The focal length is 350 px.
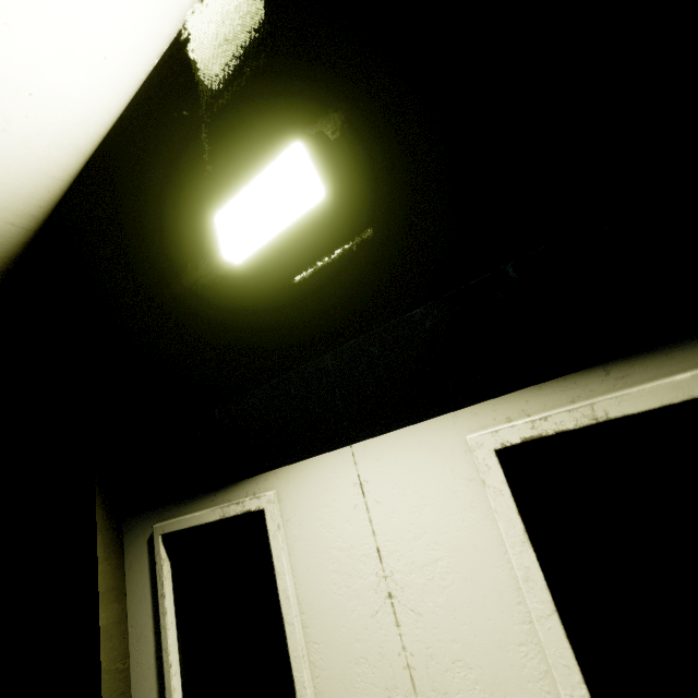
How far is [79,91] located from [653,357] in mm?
1852

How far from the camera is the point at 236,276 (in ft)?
4.00

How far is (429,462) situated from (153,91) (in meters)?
1.56

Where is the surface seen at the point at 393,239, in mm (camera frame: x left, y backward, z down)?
(-127, -1006, -316)

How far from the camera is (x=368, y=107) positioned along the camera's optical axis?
112 centimetres

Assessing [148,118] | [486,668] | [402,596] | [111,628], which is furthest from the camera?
[111,628]

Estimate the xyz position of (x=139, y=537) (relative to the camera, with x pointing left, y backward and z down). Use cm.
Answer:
(104, -172, 93)

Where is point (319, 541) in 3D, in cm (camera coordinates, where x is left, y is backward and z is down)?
(10, -115, 63)

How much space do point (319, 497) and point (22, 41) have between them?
1658 millimetres

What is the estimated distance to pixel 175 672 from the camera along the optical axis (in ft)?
4.76

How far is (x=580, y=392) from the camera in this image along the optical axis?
810 millimetres

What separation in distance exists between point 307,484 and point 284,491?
4.4 inches

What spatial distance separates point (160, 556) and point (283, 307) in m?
1.30

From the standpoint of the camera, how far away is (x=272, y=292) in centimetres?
125

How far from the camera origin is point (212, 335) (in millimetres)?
1417

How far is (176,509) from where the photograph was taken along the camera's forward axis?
5.21 feet

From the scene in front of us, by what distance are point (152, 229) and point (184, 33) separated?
3.10ft

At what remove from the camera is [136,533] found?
1.74 meters

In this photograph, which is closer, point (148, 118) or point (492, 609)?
point (492, 609)

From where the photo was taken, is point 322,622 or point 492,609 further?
point 322,622

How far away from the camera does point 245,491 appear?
1.36m

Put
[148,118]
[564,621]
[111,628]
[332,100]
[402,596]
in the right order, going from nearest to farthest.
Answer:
[564,621], [402,596], [332,100], [148,118], [111,628]

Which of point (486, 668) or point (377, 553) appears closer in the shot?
point (486, 668)
